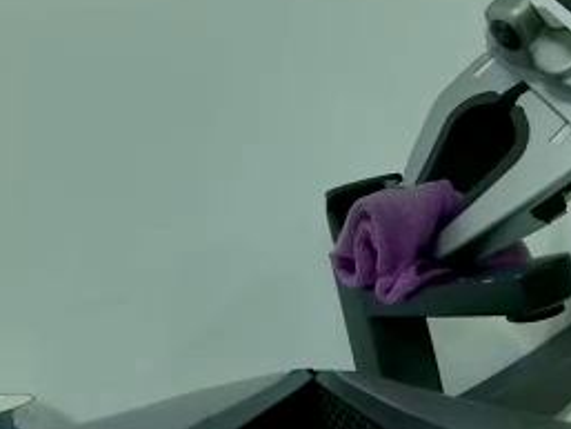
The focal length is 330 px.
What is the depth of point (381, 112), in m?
0.326
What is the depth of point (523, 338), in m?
0.317
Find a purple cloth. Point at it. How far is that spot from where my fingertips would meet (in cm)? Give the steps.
Where the fingertips would meet: pixel (337, 365), depth ≈ 11.0 cm
Purple cloth: pixel (389, 230), depth ≈ 15.8 cm
Ahead = object depth - fingertip depth = 15.8 - 11.0 = 4.8 cm
Right of the fingertips ≈ 2.8 cm
Down from the fingertips ≈ -4.5 cm
Distance = sqrt(ahead^2 + right^2 + down^2) = sqrt(4.8^2 + 2.8^2 + (-4.5)^2) = 7.2 cm
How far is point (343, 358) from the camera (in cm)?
24.8
